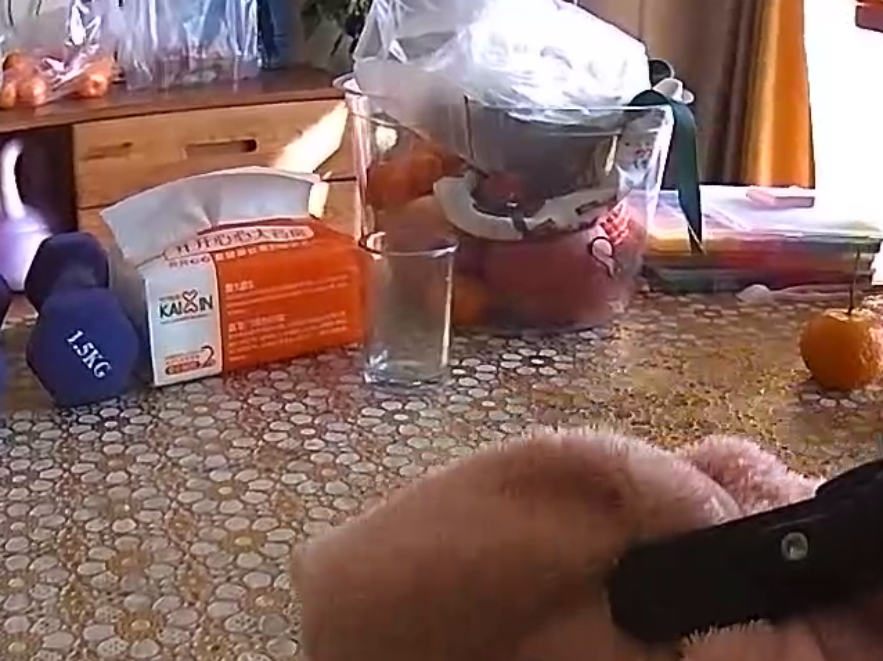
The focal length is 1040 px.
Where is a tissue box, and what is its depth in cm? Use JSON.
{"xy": [277, 288], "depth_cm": 55.6}
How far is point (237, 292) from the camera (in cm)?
54.2
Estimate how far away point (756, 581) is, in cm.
16.9
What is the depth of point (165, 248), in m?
0.533
